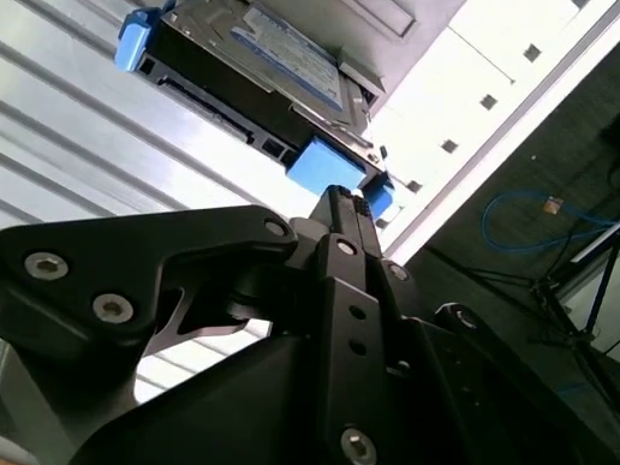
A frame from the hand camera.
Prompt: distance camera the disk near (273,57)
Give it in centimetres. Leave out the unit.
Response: 21.1

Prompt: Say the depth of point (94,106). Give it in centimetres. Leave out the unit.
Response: 33.6

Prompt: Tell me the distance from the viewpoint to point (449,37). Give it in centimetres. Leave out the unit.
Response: 31.2

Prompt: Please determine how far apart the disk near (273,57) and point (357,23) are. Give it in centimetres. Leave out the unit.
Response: 11.2

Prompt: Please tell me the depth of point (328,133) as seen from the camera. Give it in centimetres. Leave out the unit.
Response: 18.5

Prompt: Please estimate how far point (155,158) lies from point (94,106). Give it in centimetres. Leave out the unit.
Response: 5.4

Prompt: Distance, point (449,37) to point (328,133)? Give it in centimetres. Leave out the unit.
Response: 17.7

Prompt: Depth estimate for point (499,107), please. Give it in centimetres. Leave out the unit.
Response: 33.5

